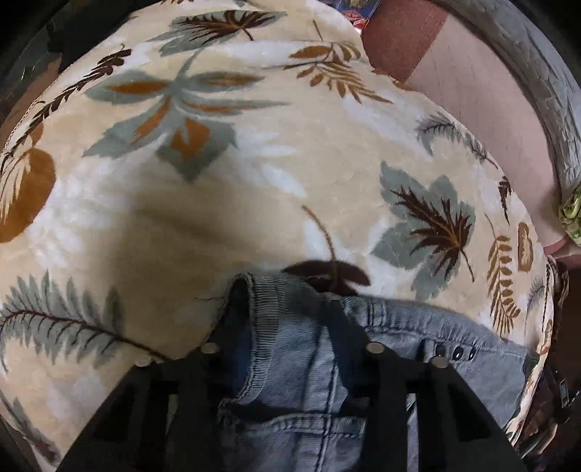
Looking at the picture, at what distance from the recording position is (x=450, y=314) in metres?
0.150

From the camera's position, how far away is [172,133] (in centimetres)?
12.4

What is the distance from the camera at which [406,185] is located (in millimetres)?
176

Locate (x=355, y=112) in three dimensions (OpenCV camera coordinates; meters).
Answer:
(0.064, -0.134, 0.180)

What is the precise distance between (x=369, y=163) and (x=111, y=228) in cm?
19.7

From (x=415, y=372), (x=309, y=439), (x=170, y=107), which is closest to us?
(x=415, y=372)

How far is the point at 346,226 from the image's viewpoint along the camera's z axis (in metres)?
0.150

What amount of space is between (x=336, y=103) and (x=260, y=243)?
0.154 metres

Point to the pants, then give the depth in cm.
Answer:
(320, 391), 10.6 cm

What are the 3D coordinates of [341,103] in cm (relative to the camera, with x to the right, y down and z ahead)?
(4.9, -14.1, 17.7)

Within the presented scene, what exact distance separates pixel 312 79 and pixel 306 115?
5.9 cm

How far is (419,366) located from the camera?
0.222ft

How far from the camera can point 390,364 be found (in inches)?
2.66

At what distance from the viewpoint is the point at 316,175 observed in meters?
0.150

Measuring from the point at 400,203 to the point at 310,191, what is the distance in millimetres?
83

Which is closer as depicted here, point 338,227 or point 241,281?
point 241,281

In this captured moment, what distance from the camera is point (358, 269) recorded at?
0.479 ft

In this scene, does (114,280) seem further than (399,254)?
No
